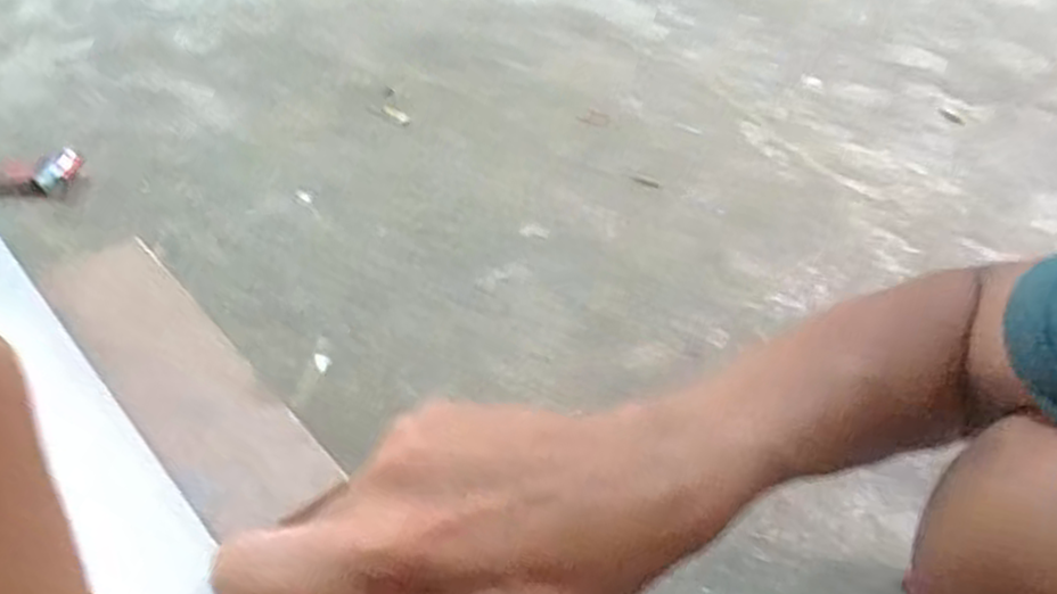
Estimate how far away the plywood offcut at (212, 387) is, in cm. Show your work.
Endpoints: (98, 250), (287, 514)
True size ≈ 22.4 cm
Size in the image = sqrt((287 - 98)^2 + (514 - 250)^2) = 325 px
Focal length ≈ 850 px
Distance from the camera = focal length * true size / size in the image = 850 * 22.4 / 325 = 58.6 cm
